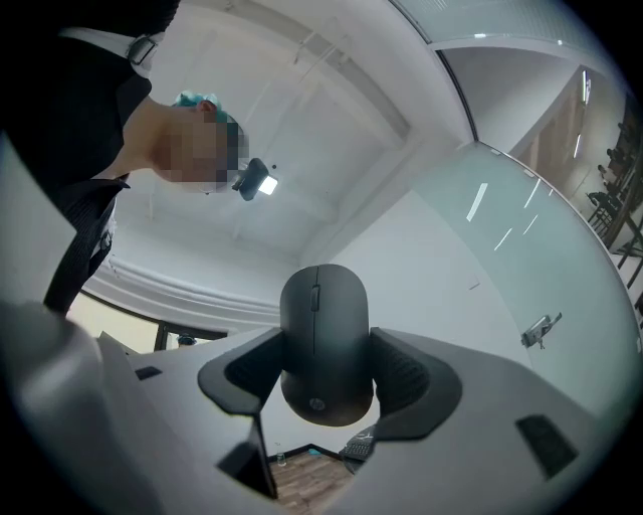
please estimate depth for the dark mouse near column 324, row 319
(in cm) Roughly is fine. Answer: 9 cm
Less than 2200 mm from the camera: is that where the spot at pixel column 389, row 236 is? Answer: Yep
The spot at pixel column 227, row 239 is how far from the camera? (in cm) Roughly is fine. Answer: 218 cm
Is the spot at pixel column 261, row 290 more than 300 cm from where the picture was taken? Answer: Nope
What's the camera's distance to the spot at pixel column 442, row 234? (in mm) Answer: 1009 mm
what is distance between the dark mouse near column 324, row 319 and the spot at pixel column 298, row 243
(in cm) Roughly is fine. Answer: 259 cm
